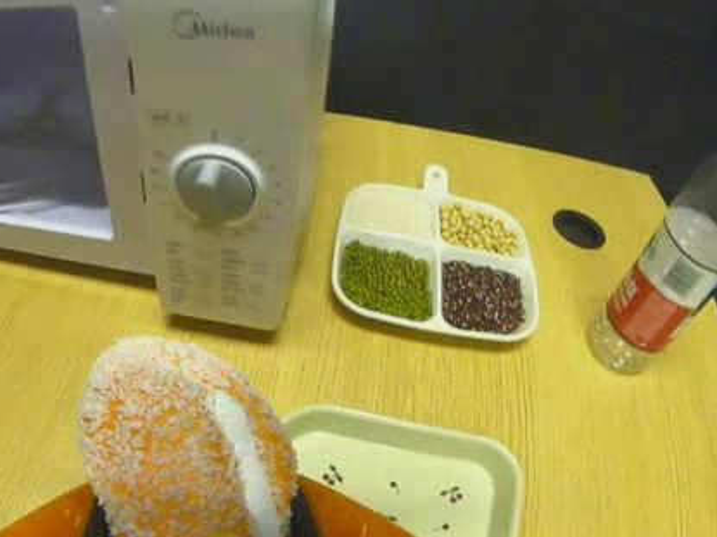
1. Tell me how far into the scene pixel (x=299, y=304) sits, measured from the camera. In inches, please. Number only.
15.5
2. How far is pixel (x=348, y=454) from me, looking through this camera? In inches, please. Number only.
12.2
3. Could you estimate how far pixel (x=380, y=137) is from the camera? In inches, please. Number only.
22.4
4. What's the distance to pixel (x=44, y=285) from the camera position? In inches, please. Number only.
13.8
